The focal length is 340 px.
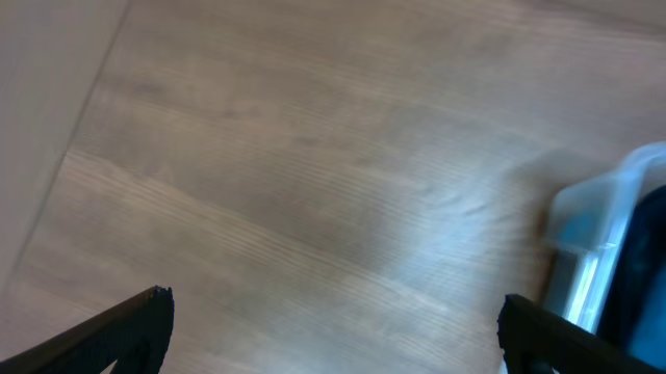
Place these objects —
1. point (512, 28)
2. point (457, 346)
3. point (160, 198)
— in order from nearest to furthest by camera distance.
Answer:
point (457, 346) → point (512, 28) → point (160, 198)

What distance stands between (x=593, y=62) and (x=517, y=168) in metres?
0.15

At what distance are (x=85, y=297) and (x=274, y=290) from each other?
0.26 m

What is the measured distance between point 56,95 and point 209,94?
0.24 metres

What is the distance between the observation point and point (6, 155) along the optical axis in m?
0.48

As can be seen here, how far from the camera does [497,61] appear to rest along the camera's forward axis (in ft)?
1.33

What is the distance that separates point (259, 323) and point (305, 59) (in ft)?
1.11

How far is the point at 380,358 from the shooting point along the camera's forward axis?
0.39 m

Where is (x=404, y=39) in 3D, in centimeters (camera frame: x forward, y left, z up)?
(42.4, -8.7, 18.7)

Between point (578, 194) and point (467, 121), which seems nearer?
point (578, 194)

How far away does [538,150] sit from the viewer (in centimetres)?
38.8

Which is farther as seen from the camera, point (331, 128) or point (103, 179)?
point (103, 179)

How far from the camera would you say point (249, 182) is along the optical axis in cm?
43.1

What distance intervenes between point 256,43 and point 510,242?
1.327ft

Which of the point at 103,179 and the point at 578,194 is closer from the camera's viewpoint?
the point at 578,194

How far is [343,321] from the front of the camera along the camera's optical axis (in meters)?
0.40

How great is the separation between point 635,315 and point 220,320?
0.41m

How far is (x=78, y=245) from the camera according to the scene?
0.46m

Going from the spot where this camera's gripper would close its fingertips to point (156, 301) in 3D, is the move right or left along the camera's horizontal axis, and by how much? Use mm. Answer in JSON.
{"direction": "left", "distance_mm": 46}

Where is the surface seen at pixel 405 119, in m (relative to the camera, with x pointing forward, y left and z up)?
(0.413, -0.086, 0.084)

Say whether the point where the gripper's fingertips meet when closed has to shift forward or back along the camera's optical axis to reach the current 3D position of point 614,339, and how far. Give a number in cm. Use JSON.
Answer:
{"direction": "forward", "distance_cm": 16.2}

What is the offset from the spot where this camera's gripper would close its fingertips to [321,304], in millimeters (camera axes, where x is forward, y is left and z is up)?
(308, 16, -106)

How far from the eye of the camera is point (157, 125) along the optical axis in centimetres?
45.7

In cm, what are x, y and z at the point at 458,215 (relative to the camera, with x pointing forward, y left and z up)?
(39.3, -14.3, -3.2)

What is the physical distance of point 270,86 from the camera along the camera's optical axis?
44.2cm

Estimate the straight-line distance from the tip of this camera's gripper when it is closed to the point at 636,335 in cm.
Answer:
27.4

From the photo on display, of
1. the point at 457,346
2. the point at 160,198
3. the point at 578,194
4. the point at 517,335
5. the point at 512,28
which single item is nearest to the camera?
the point at 517,335
